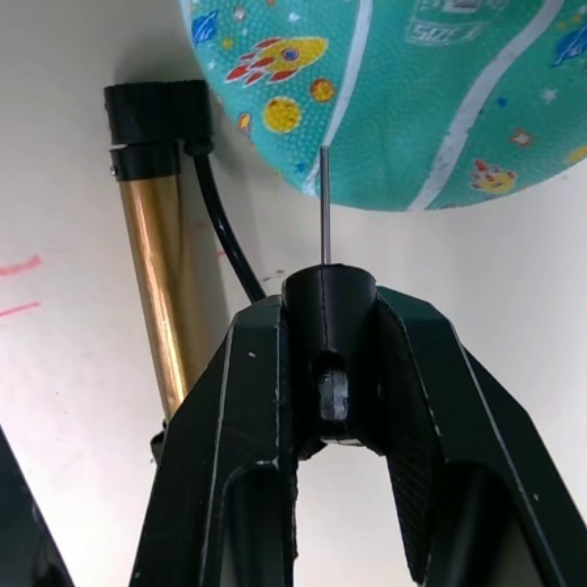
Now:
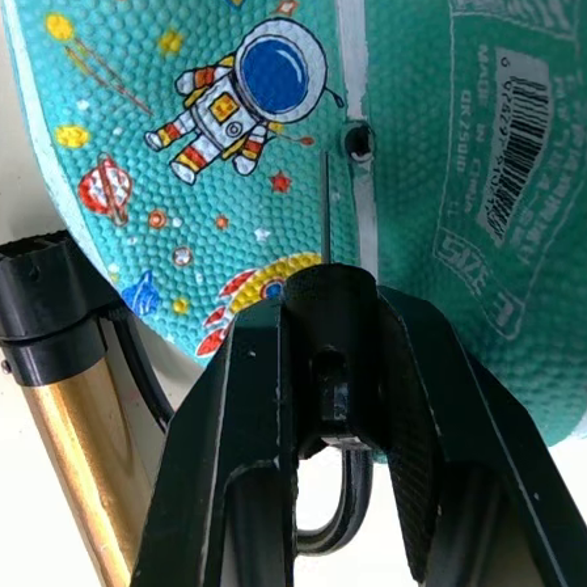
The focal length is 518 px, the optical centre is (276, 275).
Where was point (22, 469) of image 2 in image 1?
[107, 263]
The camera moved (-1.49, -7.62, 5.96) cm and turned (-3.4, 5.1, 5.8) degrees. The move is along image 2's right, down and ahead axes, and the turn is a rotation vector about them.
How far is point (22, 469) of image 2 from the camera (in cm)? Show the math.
In image 1: (107, 263)
Lens distortion: small
Corrected for the turn = (107, 263) rotated by (3.4, -5.1, -5.8) degrees = (52, 251)
Disparity in y = 251 − 469 = -218 px
Pixels from centre = 251 − 275 = -24 px
Depth = (focal length × move down − pixels from centre × move ahead) / disparity = (518 × (-7.62) − (-24) × 5.96) / (-218) = (-3947.16 − (-143.04)) / (-218) = -3804.12 / (-218) = 17.5 cm
